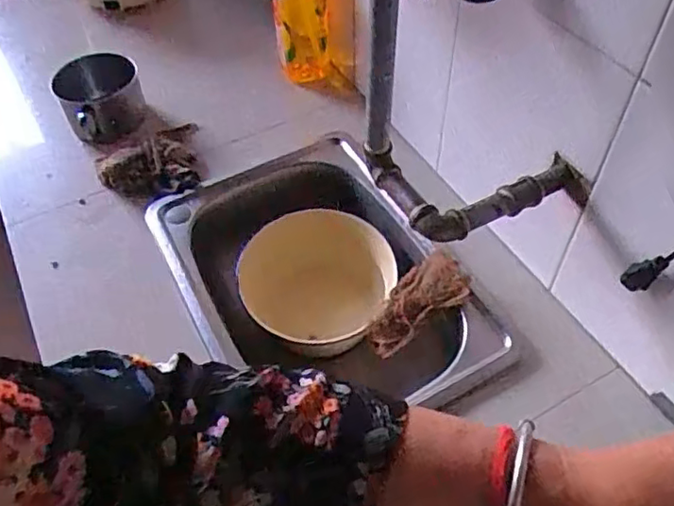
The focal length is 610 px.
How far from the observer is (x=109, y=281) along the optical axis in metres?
0.873

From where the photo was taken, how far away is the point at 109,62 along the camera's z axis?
98.4 cm

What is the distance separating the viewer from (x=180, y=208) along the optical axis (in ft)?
2.958

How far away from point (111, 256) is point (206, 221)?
0.141 metres

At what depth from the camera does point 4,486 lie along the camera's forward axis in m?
0.254

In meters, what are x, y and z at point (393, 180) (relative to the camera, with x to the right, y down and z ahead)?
(0.061, -0.079, 0.666)

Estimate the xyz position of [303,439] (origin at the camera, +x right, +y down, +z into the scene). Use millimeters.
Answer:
(-17, 93, 312)

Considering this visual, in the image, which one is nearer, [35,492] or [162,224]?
[35,492]

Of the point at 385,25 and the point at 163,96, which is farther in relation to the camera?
the point at 163,96

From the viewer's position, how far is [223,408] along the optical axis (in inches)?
12.43

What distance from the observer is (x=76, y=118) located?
0.943 metres

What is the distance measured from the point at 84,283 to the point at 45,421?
2.121 ft

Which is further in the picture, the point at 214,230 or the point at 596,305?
the point at 214,230

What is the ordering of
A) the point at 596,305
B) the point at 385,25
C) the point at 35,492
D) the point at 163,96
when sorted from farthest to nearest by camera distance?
the point at 163,96, the point at 596,305, the point at 385,25, the point at 35,492

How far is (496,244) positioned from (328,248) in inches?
10.55

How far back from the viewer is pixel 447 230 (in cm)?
62.9

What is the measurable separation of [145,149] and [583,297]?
64.7 cm

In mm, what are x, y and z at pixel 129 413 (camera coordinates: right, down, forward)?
(-98, 76, 296)

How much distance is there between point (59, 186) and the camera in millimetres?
947

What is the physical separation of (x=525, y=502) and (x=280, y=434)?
4.83 inches

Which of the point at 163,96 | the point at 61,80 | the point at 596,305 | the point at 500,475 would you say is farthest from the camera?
the point at 163,96

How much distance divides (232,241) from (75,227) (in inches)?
9.14

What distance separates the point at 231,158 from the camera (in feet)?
3.245
